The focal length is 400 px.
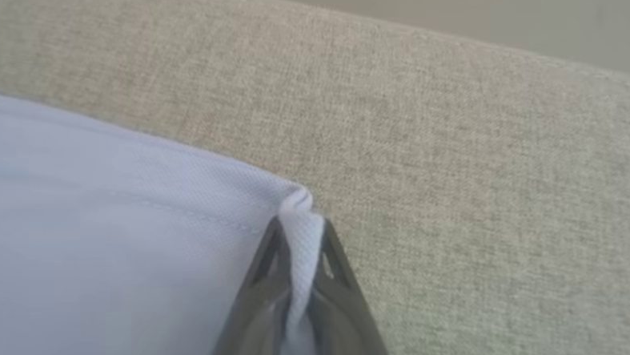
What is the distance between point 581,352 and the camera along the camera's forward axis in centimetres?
10.9

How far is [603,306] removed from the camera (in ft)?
0.375

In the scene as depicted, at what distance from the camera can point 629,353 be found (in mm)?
110

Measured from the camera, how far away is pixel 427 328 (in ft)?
0.394

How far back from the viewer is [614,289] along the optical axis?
116 mm
